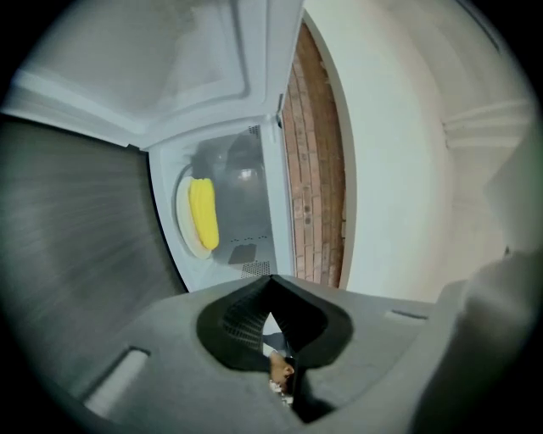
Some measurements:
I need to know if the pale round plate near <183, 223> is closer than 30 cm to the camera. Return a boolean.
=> True
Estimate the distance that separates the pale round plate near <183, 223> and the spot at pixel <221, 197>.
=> Somewhere around 247 mm.
